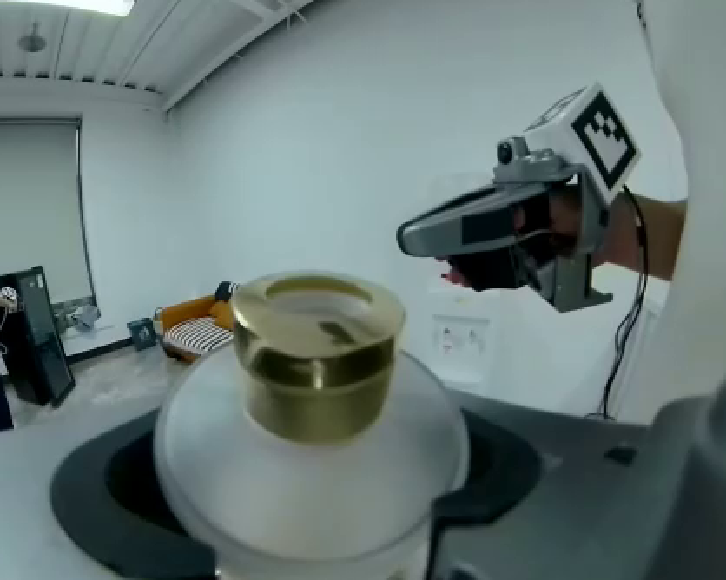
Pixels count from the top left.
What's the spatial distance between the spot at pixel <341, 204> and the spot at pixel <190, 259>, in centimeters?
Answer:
About 221.2 centimeters.
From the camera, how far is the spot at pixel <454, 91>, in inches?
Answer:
About 45.9 inches.
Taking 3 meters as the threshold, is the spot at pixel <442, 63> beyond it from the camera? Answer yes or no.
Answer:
No.
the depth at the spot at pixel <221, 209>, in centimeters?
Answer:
About 219.3 centimeters.
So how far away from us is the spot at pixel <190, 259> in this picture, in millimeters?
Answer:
About 2693 millimeters.
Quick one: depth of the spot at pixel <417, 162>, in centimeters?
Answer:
About 137.0 centimeters.
